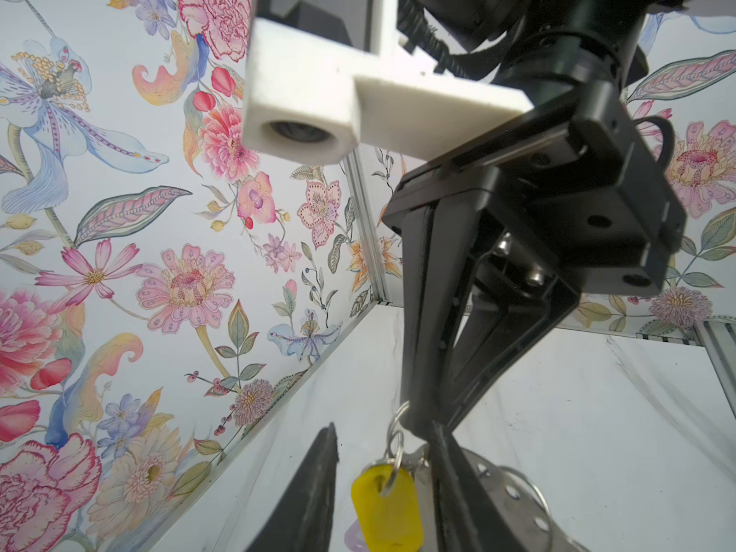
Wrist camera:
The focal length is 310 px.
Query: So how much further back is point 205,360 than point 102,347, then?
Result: ~4.5in.
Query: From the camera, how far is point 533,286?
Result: ~4.6in.
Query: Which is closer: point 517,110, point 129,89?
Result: Point 517,110.
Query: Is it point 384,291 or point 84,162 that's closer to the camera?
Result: Point 84,162.
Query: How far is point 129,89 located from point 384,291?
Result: ~28.4in.
